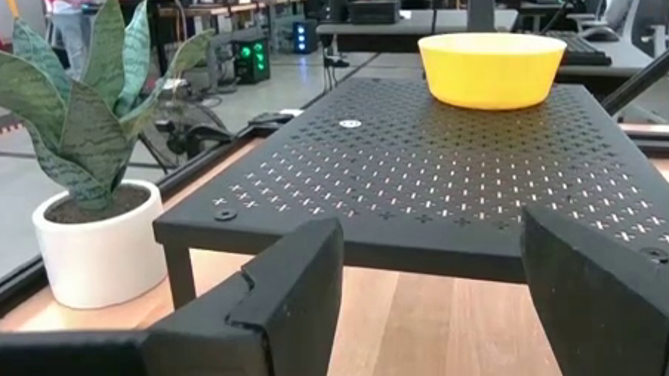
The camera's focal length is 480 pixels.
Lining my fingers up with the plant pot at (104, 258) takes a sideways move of 23cm to the left.
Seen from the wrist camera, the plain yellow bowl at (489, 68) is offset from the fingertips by 7cm to the right.
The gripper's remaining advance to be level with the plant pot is 22cm.
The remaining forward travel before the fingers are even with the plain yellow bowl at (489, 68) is 26cm.
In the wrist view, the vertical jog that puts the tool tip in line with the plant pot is 16cm down.
